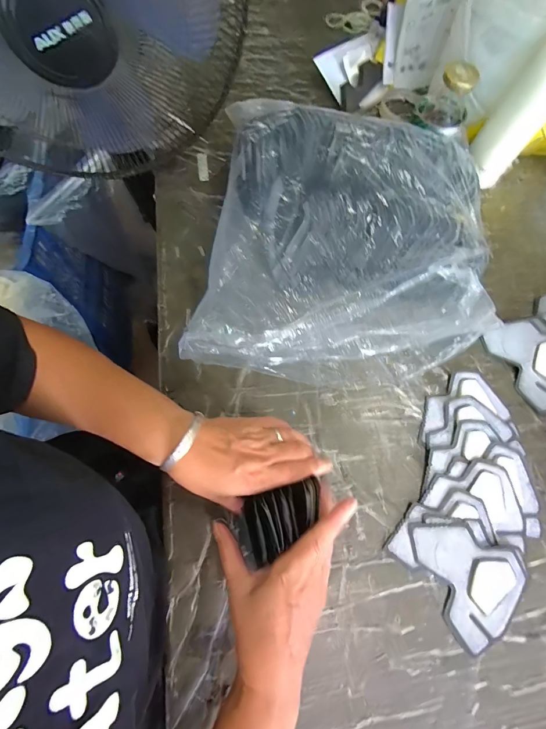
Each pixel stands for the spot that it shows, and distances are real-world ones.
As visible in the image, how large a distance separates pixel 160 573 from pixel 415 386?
0.36 m

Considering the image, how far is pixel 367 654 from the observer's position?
1.139 ft

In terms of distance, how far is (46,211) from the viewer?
68.0 cm

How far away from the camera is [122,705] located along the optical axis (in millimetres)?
216

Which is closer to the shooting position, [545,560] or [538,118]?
[545,560]

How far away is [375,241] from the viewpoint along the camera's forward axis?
1.378ft

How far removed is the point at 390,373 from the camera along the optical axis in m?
0.45

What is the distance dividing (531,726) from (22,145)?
87.0 centimetres

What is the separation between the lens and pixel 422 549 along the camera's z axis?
0.38m

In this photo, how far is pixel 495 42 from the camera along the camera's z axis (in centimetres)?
46.3

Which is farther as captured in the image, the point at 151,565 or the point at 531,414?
the point at 531,414

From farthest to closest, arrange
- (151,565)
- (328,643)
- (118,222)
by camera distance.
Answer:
1. (118,222)
2. (328,643)
3. (151,565)

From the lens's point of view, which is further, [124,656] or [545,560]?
[545,560]

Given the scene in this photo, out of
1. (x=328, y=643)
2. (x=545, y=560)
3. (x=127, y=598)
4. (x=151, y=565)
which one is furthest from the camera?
(x=545, y=560)

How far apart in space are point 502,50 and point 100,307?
1061 millimetres

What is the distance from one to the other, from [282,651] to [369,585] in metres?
0.15

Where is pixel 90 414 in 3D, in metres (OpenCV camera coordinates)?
(-0.168, 0.046, 0.311)

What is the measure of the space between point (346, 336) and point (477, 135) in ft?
1.29

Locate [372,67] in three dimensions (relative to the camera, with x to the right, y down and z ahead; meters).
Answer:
(0.175, -0.521, 0.594)

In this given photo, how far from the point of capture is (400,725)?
12.94 inches

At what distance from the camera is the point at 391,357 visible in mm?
451

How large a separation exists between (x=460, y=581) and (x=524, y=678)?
10.4cm

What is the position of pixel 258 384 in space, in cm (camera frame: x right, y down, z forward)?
(-1.9, 2.6, 43.3)
